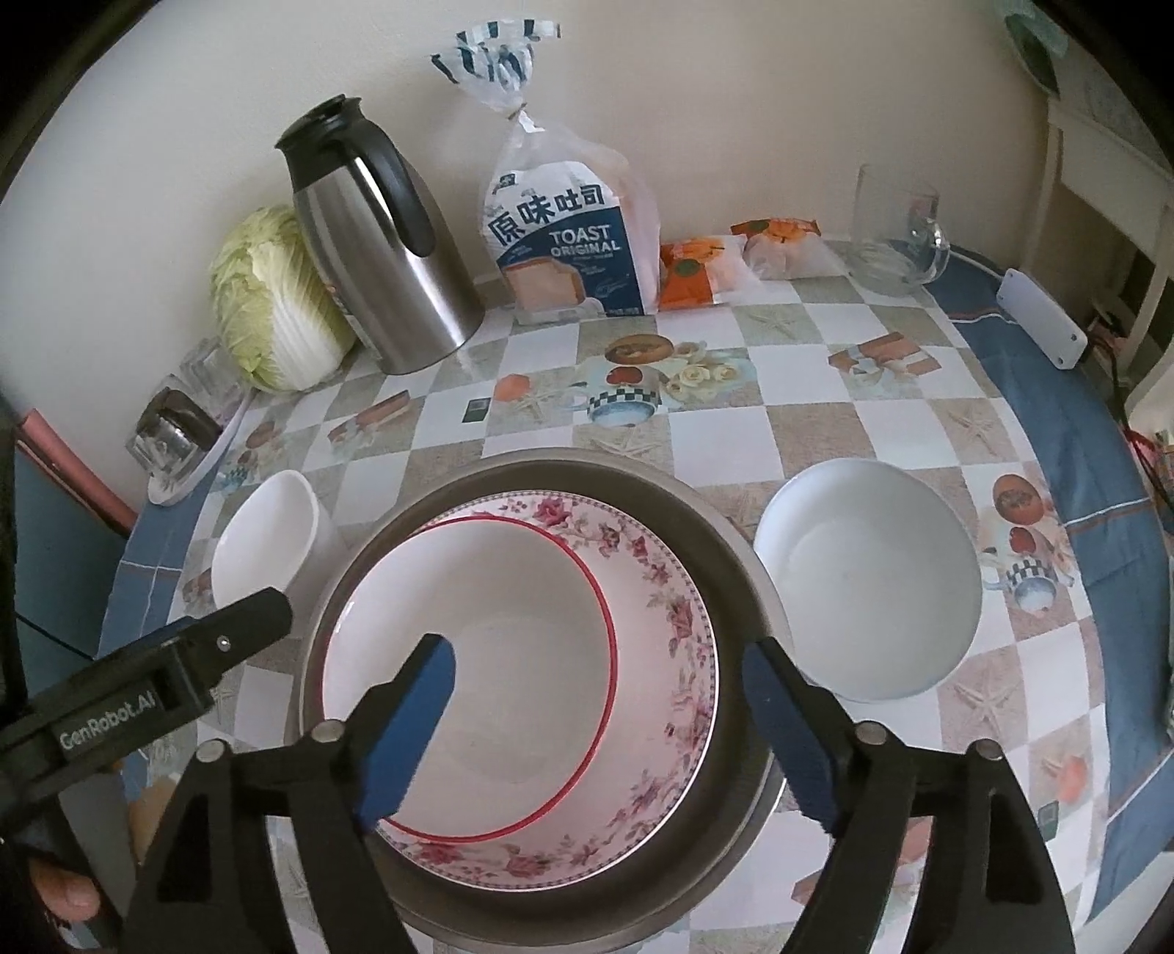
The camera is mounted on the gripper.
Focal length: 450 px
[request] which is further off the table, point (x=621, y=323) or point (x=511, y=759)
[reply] Point (x=511, y=759)
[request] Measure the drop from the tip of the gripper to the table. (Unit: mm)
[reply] 98 mm
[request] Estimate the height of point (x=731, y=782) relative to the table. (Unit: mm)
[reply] 57 mm
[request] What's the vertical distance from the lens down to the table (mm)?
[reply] 225 mm
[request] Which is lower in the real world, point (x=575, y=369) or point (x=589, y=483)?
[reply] Point (x=575, y=369)
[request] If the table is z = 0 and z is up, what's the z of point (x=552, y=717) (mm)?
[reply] 33 mm
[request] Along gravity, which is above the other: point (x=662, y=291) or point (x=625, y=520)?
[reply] Point (x=625, y=520)
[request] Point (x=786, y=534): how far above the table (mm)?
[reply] 38 mm
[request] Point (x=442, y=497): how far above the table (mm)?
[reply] 54 mm
